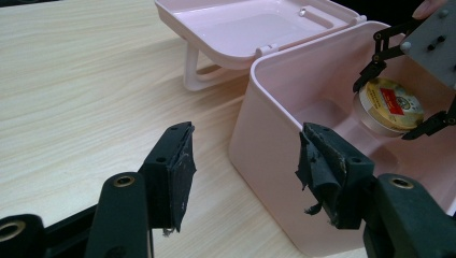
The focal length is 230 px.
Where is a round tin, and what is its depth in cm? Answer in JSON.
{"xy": [388, 109], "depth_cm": 24.9}
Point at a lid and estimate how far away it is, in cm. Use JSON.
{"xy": [230, 28], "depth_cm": 29.2}
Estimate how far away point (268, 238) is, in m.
0.231
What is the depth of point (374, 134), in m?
0.334
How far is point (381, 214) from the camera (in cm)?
6.3
